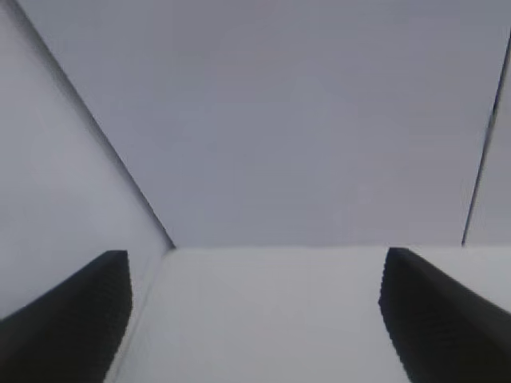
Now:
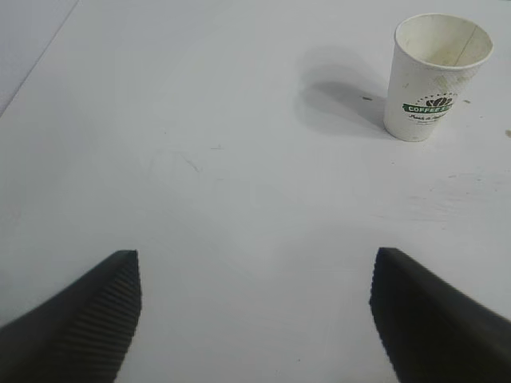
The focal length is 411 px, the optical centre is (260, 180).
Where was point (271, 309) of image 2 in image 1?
out of view
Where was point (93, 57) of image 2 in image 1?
out of view
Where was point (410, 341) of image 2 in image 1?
on the gripper
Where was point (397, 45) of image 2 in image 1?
out of view
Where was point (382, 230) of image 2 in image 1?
out of view
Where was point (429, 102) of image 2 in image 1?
out of view
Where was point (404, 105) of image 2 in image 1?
out of view
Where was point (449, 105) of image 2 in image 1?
out of view
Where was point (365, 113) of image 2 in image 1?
out of view
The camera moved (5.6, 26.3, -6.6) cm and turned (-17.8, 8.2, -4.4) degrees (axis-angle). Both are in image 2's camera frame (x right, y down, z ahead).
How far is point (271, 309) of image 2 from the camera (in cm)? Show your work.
Match in image 1: out of view, so can't triangulate
Depth ≈ 34.6 cm
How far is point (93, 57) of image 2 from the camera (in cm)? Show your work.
Match in image 1: out of view, so can't triangulate
Depth ≈ 56.0 cm
